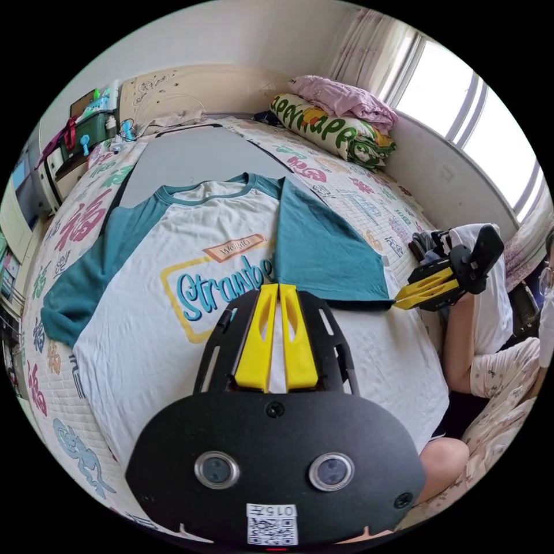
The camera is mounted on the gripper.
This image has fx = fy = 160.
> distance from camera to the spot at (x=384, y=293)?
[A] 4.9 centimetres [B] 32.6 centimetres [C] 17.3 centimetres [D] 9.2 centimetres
B
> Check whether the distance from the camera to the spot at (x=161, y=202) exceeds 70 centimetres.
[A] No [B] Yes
A
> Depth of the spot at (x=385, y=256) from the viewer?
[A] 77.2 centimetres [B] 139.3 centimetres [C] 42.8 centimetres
C
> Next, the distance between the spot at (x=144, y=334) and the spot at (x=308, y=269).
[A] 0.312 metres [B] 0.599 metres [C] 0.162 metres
A
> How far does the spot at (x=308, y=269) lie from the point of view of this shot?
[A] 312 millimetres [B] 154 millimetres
A
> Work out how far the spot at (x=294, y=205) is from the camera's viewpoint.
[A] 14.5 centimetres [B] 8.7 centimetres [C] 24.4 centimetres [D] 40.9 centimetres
D
